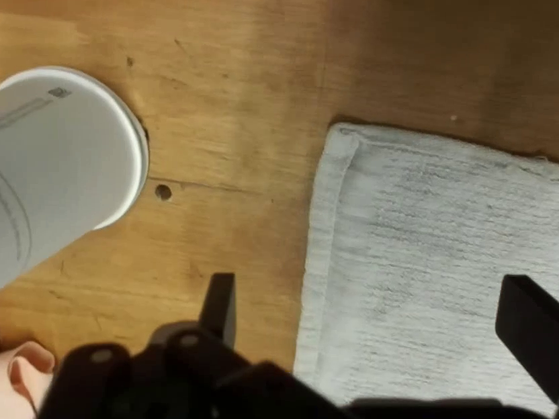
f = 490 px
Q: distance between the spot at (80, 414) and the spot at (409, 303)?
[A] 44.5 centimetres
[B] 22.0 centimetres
[B]
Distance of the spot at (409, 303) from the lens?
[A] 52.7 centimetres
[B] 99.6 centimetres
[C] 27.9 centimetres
[C]
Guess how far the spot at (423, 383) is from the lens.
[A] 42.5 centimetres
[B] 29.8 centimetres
[B]
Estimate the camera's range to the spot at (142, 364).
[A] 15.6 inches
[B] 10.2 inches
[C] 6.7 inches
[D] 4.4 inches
[D]
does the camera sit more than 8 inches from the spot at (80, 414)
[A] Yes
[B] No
[B]
